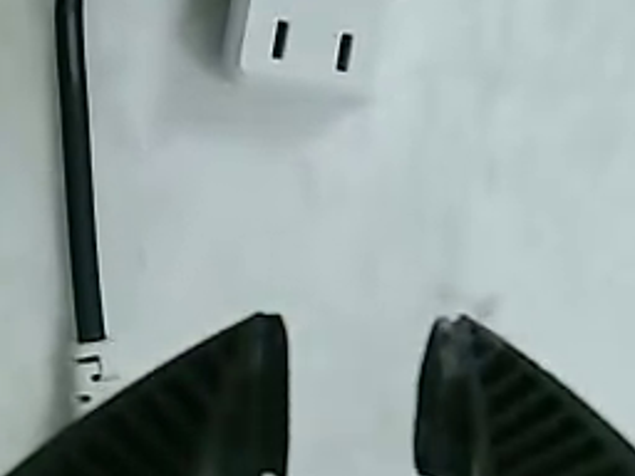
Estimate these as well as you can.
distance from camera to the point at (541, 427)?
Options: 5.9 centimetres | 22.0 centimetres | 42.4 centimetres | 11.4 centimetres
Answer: 11.4 centimetres
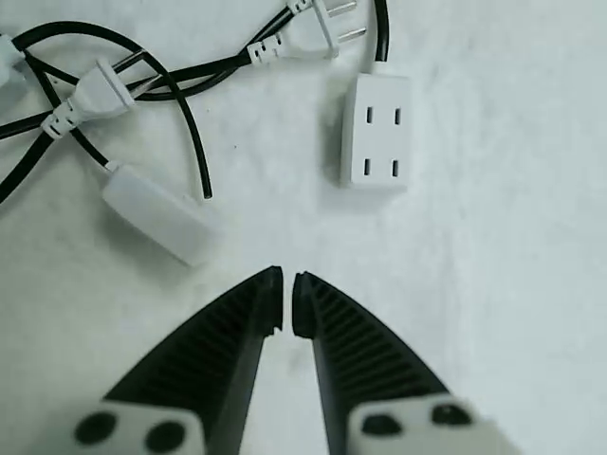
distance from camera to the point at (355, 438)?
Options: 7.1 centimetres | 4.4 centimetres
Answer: 7.1 centimetres
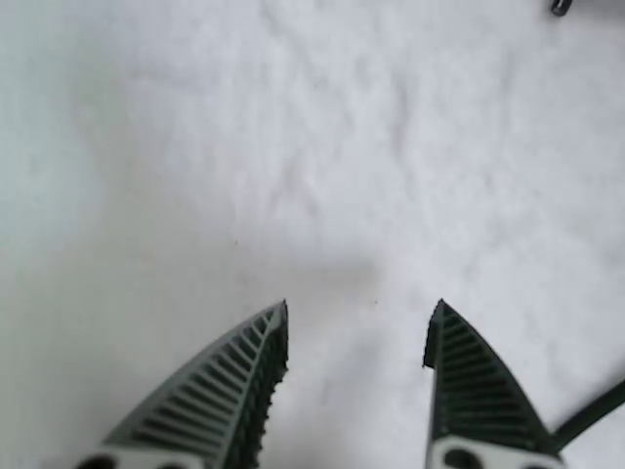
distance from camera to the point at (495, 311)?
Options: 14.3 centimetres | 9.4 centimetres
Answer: 14.3 centimetres
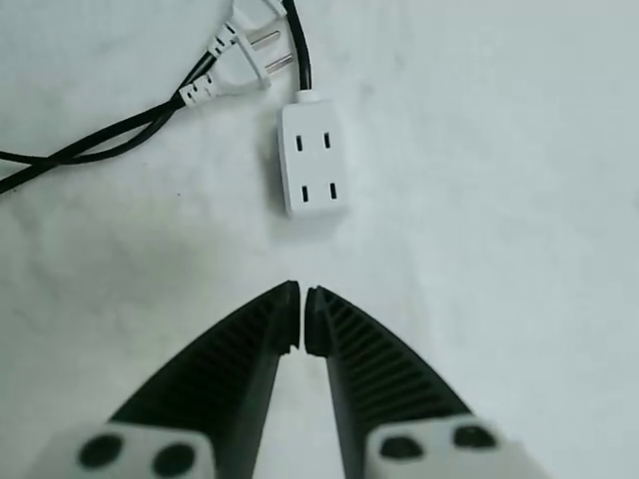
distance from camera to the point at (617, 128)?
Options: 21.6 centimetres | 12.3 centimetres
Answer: 21.6 centimetres
